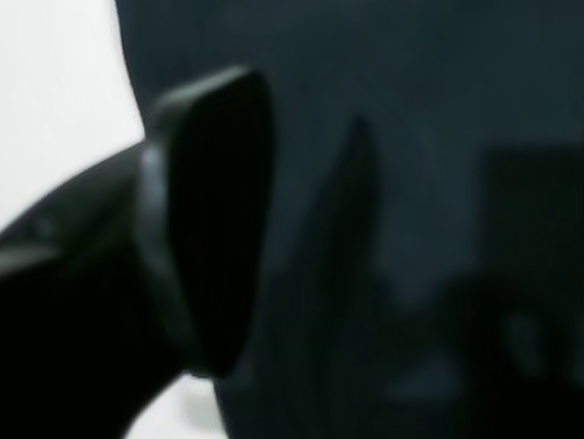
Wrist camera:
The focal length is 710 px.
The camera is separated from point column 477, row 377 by 17.6 centimetres.
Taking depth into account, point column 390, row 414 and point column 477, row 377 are 2.5 centimetres apart.
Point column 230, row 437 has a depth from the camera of 20.8 centimetres.
